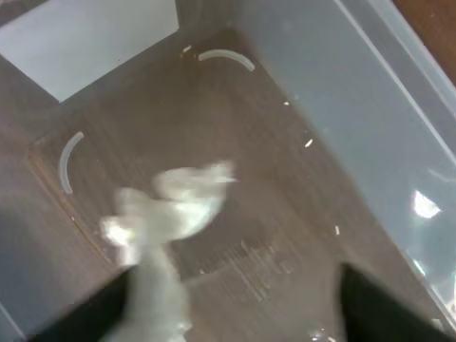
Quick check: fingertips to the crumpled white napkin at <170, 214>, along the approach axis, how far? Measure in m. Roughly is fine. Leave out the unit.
0.10

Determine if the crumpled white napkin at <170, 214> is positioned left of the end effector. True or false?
true

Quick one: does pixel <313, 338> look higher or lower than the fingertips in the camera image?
lower

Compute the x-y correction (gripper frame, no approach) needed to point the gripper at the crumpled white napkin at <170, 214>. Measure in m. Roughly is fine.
left by 0.05, down by 0.04

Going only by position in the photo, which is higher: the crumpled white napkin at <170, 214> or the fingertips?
the crumpled white napkin at <170, 214>

